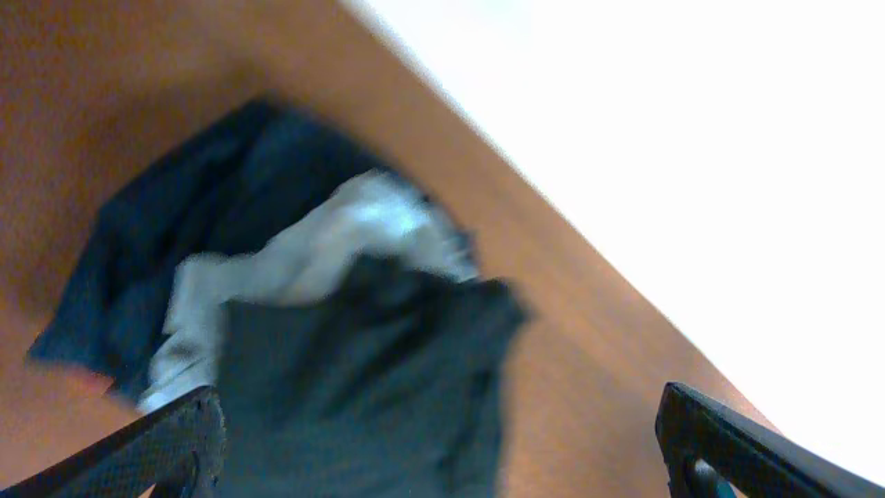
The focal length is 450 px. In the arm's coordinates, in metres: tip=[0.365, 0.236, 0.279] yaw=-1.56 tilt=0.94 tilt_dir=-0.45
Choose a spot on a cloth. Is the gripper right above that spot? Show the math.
Cloth: pixel (361, 372)
Where the gripper would land: (293, 408)
Error right in the picture: about 0.028 m
Error up in the picture: about 0.017 m
Picture right, in the arm's axes = (cos(yaw), sin(yaw)) = (cos(-1.56), sin(-1.56)) = (0.011, -1.000)
Picture up, in the arm's axes = (-sin(yaw), cos(yaw)) = (1.000, 0.011)
Move = error right * picture right + error up * picture up = 0.028 * (0.011, -1.000) + 0.017 * (1.000, 0.011) = (0.017, -0.028) m
Goal = tip + move = (0.365, 0.236) + (0.017, -0.028) = (0.382, 0.208) m
Length of the move = sqrt(0.017^2 + (-0.028)^2) = 0.033 m
Lined up (within 0.02 m)? 0.033 >= 0.02, so no
